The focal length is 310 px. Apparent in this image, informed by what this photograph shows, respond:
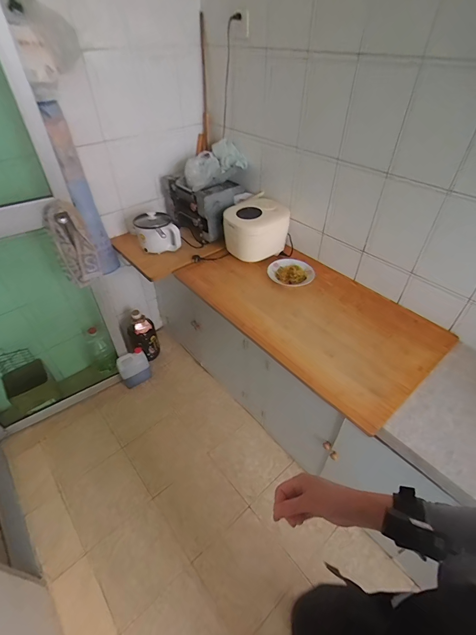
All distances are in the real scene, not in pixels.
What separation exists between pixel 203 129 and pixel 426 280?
4.240 feet

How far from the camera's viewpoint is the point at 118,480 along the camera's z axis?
1447mm

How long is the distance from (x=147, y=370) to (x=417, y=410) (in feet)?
4.524

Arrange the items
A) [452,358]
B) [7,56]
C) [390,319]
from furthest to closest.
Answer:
[390,319], [452,358], [7,56]

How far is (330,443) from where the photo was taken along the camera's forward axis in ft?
3.963

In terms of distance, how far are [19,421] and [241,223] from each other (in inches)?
57.47

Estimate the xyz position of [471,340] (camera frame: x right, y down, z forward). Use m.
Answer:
(0.862, 0.084, 1.156)

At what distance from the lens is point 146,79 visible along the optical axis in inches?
56.99

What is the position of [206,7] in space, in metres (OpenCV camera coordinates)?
(-0.128, -1.267, 1.279)

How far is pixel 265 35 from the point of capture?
1.154m

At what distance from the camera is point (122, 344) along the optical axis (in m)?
1.710

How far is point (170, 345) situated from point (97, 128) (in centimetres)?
121.9

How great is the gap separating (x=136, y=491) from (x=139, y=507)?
0.072 m

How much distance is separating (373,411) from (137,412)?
49.77 inches

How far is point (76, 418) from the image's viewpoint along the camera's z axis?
5.443 ft

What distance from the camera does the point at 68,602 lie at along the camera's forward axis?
1106mm

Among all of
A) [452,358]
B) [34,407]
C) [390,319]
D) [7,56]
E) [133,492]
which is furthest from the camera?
[34,407]

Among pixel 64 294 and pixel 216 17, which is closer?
pixel 216 17

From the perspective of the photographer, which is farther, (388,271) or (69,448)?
(69,448)

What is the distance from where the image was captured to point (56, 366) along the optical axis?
172.7cm

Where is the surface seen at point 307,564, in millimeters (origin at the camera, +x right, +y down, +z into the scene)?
(270, 958, 1214)

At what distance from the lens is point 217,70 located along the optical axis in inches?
54.87
